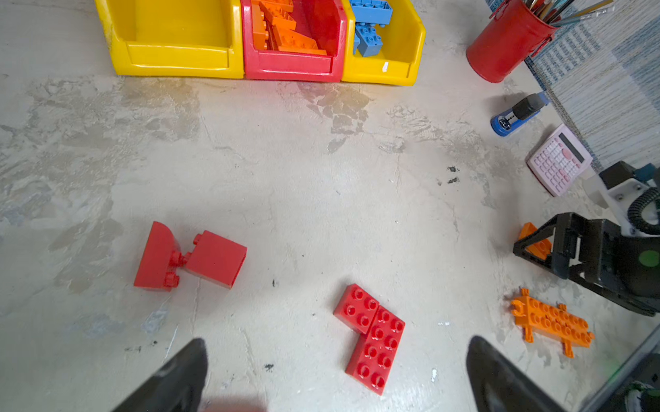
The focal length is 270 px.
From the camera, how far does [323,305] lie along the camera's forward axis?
0.893 feet

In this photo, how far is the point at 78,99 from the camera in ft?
0.879

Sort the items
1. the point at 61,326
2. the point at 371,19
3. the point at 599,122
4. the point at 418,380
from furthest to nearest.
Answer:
the point at 599,122, the point at 371,19, the point at 418,380, the point at 61,326

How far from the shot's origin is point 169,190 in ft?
0.871

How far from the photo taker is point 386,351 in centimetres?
25.8

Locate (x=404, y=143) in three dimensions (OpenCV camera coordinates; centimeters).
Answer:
(10.6, -8.5, 38.3)

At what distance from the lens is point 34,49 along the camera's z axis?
0.271 m

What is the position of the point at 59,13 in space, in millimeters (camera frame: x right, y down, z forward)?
(-294, -196, 291)

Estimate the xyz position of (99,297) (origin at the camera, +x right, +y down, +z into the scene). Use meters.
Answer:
(-0.183, 0.068, 0.223)

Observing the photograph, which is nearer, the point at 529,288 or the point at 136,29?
the point at 136,29

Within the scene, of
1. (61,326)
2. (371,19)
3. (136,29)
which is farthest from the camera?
(371,19)

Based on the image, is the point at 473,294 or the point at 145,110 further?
the point at 473,294

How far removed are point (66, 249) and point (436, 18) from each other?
2.158 feet

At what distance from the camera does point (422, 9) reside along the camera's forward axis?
52.6 centimetres

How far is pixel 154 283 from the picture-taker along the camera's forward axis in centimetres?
21.1

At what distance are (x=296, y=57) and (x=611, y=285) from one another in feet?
1.325

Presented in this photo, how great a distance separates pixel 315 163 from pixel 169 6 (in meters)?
0.262

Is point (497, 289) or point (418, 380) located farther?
point (497, 289)

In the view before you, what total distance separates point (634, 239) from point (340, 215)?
0.303 m

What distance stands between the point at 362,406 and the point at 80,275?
260 millimetres

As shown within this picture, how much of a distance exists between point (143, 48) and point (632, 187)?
0.538m

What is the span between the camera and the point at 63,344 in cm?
20.8

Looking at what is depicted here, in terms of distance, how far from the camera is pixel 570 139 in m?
0.496
